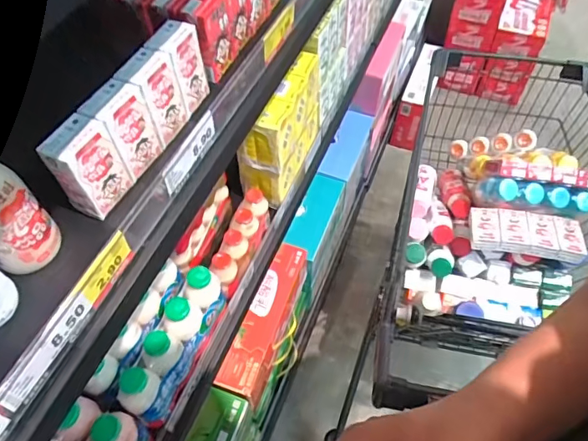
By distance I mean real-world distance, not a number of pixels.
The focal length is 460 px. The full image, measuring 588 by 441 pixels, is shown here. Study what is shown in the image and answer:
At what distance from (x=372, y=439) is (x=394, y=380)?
0.22 m

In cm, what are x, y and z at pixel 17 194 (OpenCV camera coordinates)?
(-21.5, -2.1, 36.1)

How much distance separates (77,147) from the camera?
0.38 metres

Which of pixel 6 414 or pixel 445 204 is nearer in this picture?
pixel 6 414

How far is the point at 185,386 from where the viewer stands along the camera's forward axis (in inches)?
25.91

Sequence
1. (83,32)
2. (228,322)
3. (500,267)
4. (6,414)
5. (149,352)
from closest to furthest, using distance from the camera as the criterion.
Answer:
(6,414) → (83,32) → (149,352) → (228,322) → (500,267)

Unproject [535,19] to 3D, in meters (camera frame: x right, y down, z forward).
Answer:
(0.878, -0.730, 1.683)

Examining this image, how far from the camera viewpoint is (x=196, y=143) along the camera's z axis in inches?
18.09

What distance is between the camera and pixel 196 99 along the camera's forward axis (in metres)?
0.51

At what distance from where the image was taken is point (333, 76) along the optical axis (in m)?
0.93

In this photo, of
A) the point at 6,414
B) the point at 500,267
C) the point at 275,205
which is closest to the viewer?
the point at 6,414

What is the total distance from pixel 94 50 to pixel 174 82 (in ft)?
0.44

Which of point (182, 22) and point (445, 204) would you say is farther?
point (445, 204)

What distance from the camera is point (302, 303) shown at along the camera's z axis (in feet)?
4.16

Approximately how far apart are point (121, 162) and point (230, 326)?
40.0cm

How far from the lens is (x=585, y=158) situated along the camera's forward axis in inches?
36.63

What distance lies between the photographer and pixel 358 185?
150.6 cm

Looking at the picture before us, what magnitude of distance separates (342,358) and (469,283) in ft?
1.85

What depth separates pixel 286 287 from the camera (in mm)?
1028

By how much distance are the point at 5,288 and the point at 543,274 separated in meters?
0.93

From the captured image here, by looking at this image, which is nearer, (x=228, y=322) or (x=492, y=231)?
(x=228, y=322)

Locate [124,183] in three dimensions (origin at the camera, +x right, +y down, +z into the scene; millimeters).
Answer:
(-163, -36, 446)

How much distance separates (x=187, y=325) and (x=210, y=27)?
1.268ft
